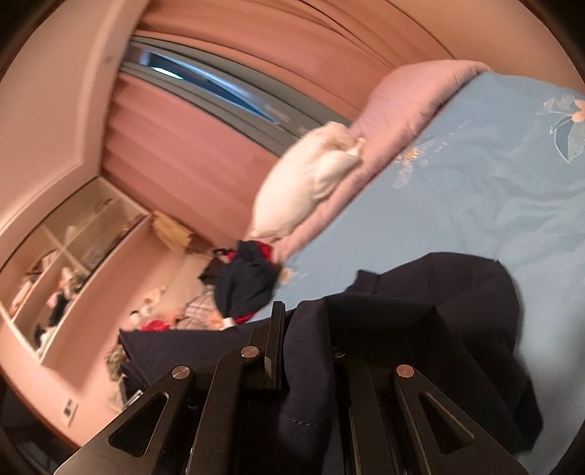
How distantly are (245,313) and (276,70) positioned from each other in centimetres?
130.0

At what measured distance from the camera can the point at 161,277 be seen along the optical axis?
5.528ft

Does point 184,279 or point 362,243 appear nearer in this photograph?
point 362,243

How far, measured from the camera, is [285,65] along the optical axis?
3.261ft

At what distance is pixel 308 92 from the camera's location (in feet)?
3.584

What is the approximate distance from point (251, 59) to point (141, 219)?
1504 millimetres

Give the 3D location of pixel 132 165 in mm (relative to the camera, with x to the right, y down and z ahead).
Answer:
(-1328, -689, 1472)

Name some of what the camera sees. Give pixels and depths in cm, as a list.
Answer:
- blue bedsheet [475,205]: 24.7 cm

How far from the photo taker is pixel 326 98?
1.102 m

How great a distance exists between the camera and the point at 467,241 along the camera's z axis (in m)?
0.239

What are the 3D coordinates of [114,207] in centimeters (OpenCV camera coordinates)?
(-157.5, -36.3, 155.0)

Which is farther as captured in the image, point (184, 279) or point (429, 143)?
point (184, 279)

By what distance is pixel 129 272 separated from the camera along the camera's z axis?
155.7 cm

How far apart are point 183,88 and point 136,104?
0.476 meters

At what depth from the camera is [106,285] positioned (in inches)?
54.11

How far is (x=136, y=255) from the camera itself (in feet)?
5.405

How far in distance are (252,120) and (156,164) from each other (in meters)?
0.853

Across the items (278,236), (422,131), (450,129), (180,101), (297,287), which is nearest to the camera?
(450,129)
